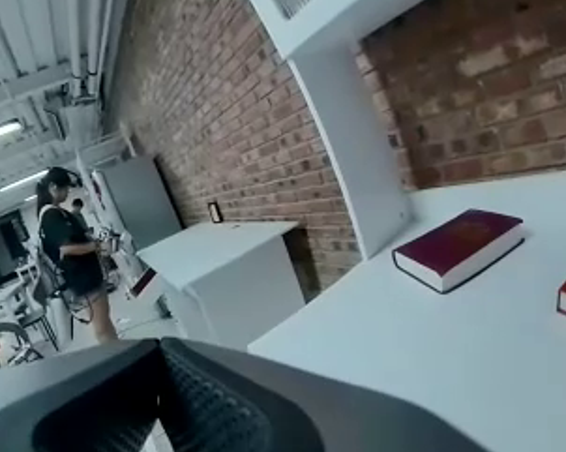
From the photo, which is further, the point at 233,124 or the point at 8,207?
the point at 8,207

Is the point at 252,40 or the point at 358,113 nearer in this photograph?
the point at 358,113

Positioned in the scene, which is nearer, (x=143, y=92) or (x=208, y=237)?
(x=208, y=237)

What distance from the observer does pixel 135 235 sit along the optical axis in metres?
2.222

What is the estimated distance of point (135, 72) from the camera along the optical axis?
75.31 inches

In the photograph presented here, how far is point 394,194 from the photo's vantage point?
787mm

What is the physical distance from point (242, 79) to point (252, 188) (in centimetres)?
55.6

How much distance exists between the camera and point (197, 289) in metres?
1.025

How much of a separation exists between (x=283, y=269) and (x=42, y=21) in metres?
2.709

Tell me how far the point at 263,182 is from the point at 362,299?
92.1 centimetres

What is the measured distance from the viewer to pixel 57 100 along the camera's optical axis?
255.3 centimetres

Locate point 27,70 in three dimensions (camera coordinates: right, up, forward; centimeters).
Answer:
(-251.2, 168.1, 184.7)

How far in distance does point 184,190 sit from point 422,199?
186.5cm

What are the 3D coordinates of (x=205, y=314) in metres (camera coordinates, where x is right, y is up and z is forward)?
(-0.280, -0.344, 1.051)

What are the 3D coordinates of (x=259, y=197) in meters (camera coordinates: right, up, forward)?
(-0.116, 0.143, 1.482)

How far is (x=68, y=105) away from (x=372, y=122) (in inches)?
135.82

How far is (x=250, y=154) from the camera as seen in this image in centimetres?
137.7

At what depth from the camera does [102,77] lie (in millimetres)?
2515

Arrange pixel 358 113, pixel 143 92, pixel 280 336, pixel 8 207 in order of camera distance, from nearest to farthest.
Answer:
1. pixel 280 336
2. pixel 358 113
3. pixel 143 92
4. pixel 8 207

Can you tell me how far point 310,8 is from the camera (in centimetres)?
48.0

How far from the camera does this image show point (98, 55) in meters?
1.863

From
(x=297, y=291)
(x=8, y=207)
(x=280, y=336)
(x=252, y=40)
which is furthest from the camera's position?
(x=8, y=207)

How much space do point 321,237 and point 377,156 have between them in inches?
22.47
